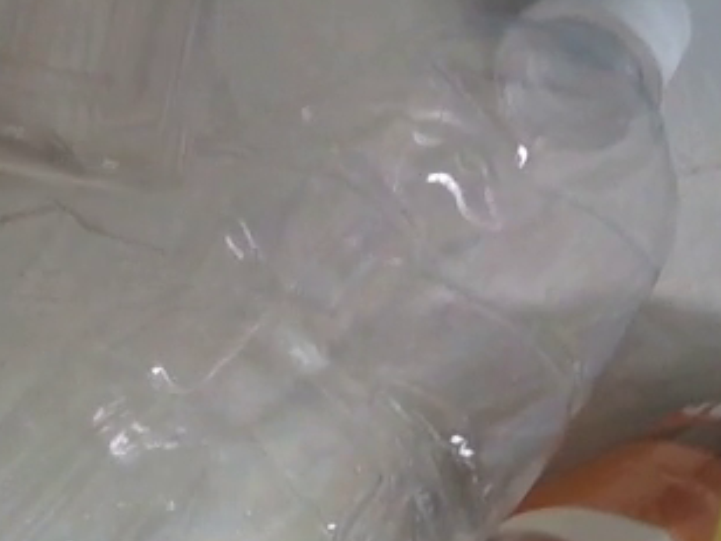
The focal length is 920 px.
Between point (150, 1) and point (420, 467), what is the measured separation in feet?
0.35

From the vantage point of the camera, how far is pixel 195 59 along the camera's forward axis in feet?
0.51

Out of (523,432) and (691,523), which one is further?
(523,432)

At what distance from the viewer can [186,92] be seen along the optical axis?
15.6 centimetres

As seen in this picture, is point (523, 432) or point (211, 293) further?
point (523, 432)

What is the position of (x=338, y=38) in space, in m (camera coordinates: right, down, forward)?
(-0.004, -0.045, 0.174)

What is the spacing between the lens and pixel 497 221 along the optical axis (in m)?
0.20

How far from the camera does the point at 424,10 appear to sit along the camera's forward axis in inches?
7.33

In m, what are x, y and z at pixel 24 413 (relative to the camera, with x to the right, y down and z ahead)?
(-0.054, 0.023, 0.145)

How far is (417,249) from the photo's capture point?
19.0 cm

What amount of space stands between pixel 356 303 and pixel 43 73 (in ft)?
0.25

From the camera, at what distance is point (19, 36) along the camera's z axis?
0.14 m

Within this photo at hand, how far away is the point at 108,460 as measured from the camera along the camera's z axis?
0.506 feet

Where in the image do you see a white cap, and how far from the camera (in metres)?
(637, 15), 0.187 metres

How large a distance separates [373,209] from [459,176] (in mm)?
23

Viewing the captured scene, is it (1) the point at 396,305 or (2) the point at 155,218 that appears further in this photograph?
(1) the point at 396,305

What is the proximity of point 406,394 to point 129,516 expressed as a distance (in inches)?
2.43

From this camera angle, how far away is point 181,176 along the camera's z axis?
0.516 ft
